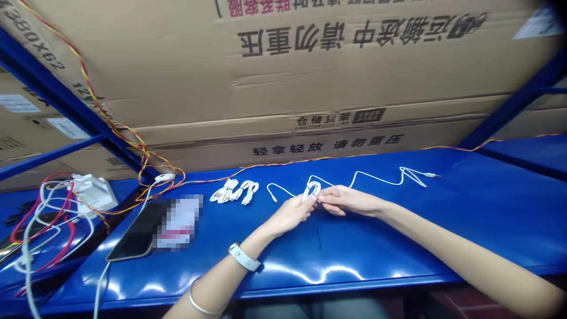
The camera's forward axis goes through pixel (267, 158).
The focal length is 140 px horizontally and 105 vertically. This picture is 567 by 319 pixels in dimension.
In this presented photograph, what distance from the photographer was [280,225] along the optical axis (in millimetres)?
235

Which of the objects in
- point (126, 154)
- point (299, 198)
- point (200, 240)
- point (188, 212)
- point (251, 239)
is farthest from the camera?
point (126, 154)

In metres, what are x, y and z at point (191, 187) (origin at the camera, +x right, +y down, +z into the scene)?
(-0.243, 0.121, 0.449)

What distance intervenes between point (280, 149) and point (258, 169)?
0.404 ft

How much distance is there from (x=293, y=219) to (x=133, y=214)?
43.4cm

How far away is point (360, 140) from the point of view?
46.3 cm

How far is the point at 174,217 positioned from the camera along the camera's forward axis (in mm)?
372

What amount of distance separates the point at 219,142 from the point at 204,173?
183 millimetres

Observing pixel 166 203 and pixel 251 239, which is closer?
pixel 251 239

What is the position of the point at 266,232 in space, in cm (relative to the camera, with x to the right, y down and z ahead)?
(-0.1, 15.9, 23.0)

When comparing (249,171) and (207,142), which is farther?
(249,171)

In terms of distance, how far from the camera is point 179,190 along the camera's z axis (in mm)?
443

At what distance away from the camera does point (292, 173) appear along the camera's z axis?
471 millimetres

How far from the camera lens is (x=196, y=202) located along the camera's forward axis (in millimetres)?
400

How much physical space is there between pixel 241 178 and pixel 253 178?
40mm

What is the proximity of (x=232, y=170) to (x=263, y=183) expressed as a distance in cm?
14.4

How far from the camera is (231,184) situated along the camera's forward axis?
0.425 metres

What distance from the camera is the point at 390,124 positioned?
41.4 centimetres

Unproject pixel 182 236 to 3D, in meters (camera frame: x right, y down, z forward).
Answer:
(-0.193, 0.235, 0.321)

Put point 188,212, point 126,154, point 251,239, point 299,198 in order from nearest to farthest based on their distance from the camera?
point 251,239
point 299,198
point 188,212
point 126,154

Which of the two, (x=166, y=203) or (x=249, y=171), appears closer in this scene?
(x=166, y=203)

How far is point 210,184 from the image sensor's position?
17.86 inches

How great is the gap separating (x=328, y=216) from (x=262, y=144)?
299 millimetres
